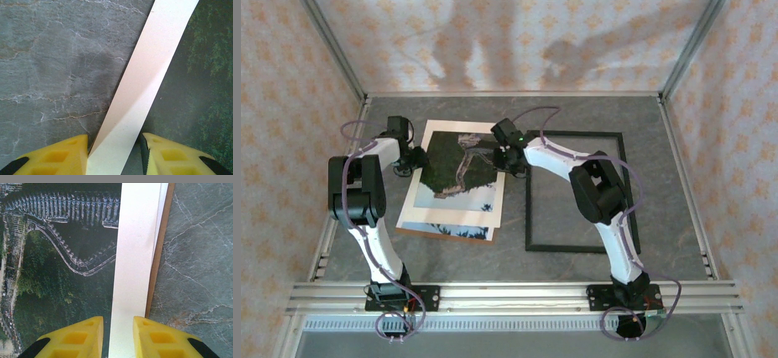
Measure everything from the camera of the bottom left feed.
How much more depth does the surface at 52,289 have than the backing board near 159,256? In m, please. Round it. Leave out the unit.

0.03

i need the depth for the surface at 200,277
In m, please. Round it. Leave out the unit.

0.09

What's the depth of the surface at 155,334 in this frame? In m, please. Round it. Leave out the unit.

0.07

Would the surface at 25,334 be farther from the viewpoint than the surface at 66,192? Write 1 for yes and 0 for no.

1

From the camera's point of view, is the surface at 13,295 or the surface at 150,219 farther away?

surface at 13,295

